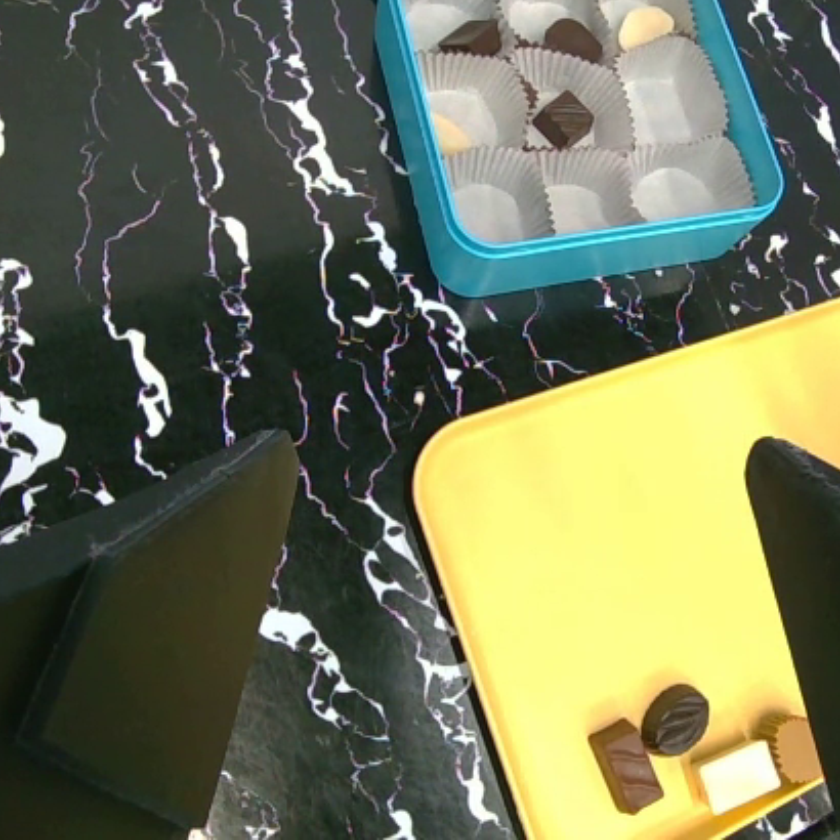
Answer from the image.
Jaw opening for the chocolate at (677, 718) (cm)?
Answer:
around 3.0 cm
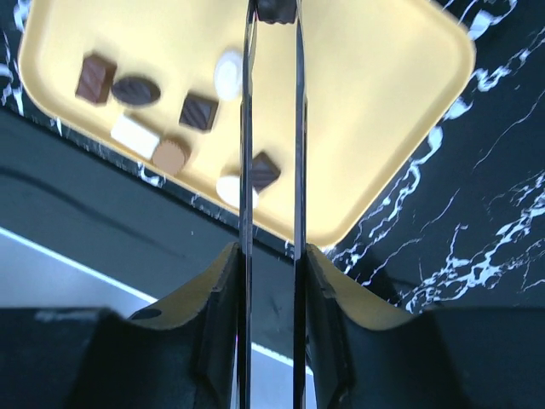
Jaw opening for the dark ridged chocolate at (134, 91) (cm)?
Answer:
around 2.3 cm
